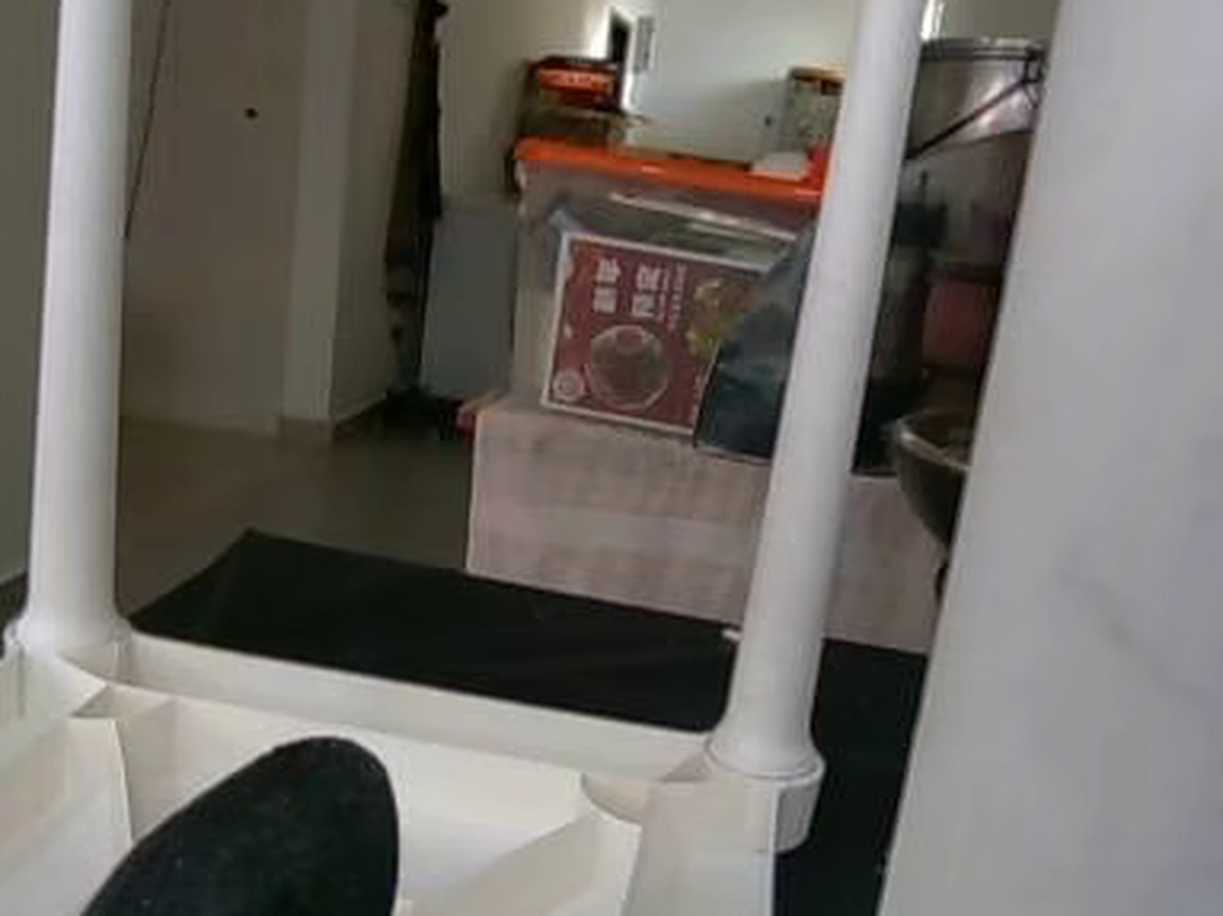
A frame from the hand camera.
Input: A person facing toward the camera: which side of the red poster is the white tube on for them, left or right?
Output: Right.
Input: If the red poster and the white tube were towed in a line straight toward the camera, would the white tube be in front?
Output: Yes.
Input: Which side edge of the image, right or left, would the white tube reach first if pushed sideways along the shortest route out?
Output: Left.
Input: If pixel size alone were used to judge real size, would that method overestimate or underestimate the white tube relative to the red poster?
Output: Overestimate.
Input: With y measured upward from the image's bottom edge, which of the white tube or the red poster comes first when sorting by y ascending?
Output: The white tube.
